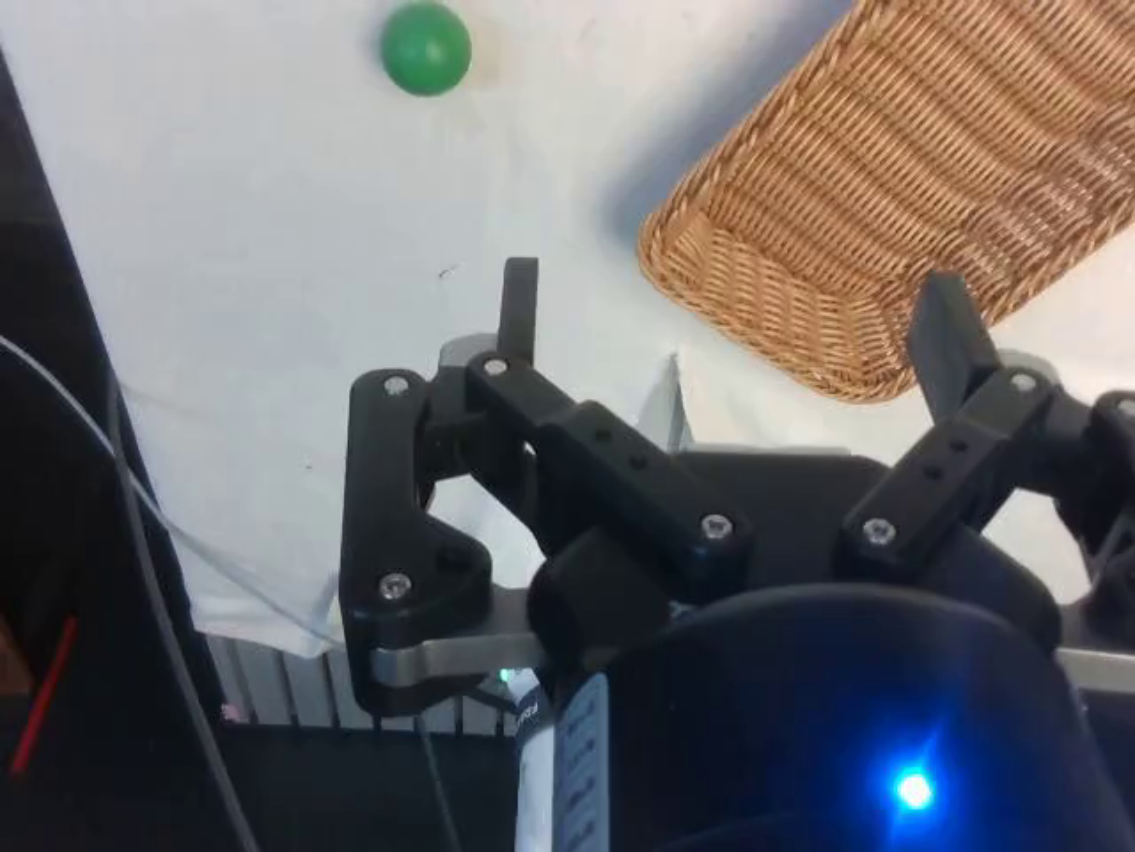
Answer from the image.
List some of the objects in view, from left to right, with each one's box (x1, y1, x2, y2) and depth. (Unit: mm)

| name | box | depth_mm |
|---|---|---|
| green ball | [380, 2, 472, 96] | 515 |
| brown wicker basket | [638, 0, 1135, 401] | 572 |

